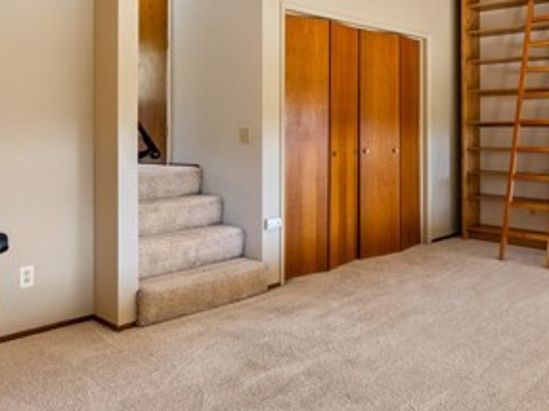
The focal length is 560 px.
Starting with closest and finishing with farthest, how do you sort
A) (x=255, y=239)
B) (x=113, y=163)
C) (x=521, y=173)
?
(x=113, y=163) < (x=255, y=239) < (x=521, y=173)

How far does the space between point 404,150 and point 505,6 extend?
1693mm

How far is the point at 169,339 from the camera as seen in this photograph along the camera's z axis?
3.16 metres

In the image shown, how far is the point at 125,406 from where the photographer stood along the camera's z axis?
247 centimetres

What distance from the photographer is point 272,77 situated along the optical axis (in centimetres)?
387

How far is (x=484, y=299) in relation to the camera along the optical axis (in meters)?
3.43

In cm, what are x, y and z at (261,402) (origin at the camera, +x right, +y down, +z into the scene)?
(-3, 79, 238)

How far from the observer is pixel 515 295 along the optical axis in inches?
136

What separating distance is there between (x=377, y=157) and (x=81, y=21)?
2.43 metres

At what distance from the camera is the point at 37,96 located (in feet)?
10.9

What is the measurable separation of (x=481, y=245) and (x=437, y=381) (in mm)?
2826

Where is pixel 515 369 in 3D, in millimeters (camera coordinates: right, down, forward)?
(1104, 756, 2439)

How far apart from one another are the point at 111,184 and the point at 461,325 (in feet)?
6.96

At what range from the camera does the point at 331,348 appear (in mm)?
2852

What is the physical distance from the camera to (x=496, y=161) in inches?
203

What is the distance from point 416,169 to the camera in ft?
16.5

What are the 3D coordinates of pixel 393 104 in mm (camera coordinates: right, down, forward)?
(1055, -897, 4759)

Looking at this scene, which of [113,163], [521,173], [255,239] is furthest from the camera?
[521,173]

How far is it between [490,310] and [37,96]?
284 cm

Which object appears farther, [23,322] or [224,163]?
[224,163]

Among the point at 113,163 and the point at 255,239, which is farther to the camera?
the point at 255,239

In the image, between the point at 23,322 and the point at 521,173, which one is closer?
the point at 23,322

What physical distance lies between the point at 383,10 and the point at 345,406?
3.39 m
